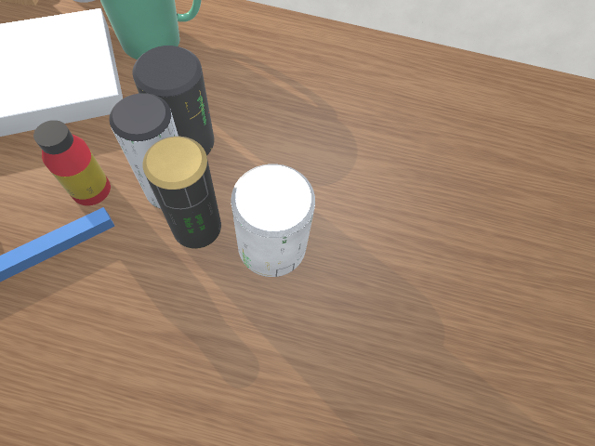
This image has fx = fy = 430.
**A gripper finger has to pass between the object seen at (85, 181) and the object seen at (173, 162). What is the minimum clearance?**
8.4 cm

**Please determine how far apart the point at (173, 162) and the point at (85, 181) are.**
14.6 cm

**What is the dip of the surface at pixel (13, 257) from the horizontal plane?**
0 deg

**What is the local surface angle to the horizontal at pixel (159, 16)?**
87 deg

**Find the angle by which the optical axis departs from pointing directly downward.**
26 deg

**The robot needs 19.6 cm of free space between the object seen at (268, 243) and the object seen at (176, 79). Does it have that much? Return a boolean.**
False

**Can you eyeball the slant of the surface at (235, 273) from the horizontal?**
0 deg

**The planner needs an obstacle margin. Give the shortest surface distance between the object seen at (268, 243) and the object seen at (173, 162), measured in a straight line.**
2.2 cm

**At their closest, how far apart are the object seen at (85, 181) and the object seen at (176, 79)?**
6.7 cm

